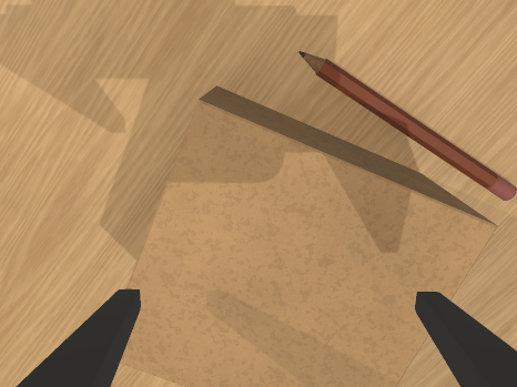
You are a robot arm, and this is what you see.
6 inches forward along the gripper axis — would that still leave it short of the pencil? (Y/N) N
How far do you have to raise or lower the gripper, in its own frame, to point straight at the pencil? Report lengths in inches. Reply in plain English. In the wrist view, the vertical jog that puts the tool tip in line with the pencil is 1.6 inches up.
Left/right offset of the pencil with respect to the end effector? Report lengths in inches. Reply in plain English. The horizontal offset in the image from the tool tip to the pencil is 2.8 inches right.
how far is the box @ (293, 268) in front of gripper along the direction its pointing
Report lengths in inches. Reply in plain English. Depth-wise, along the approach, the box lies in front of the fingers by 0.9 inches.
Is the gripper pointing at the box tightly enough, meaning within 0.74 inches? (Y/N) Y
